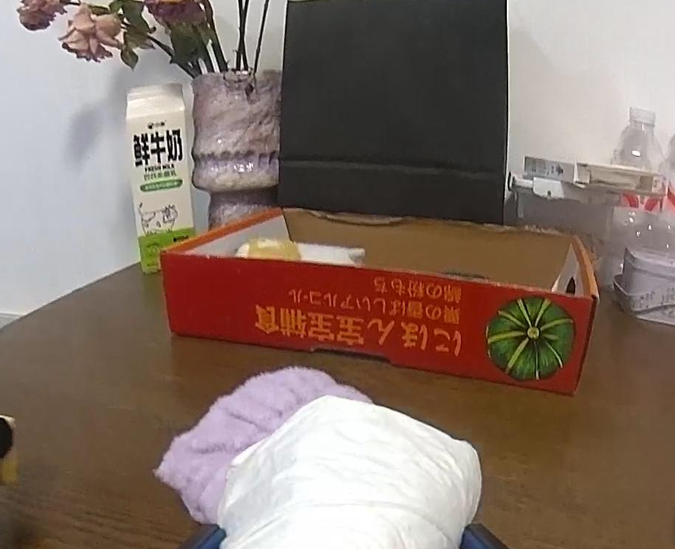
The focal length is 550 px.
please estimate depth for the point at 405,461
(A) 8.5 centimetres (B) 13.0 centimetres

B

Relative to the camera, is the point at 537,8 nearer than the point at 47,366?
(A) No (B) Yes

A

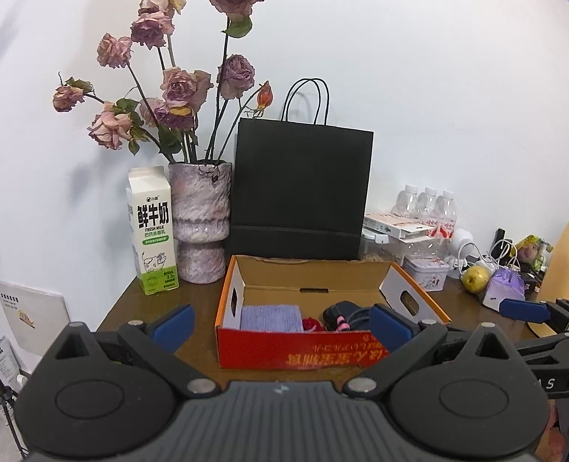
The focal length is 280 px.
please estimate depth for the point at 167,358
(A) 4.6 centimetres (B) 3.1 centimetres (C) 6.8 centimetres

C

Relative to the camera, is the point at 364,242 nearer than the point at 457,363?
(A) No (B) Yes

A

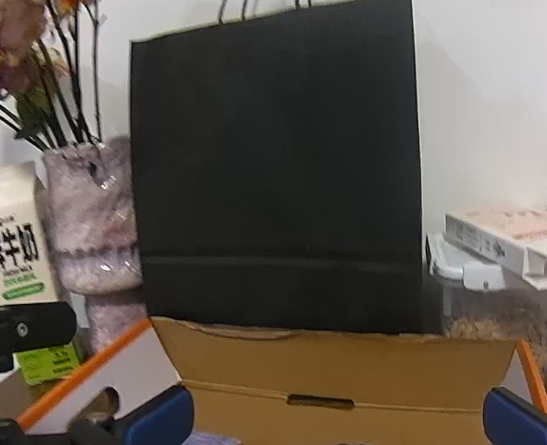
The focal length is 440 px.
please estimate depth for the point at 74,175
(A) 56.0 centimetres (B) 28.0 centimetres (C) 39.6 centimetres

C

Relative to the camera, is the point at 509,287 nearer than the point at 221,354?
(A) No (B) Yes

B

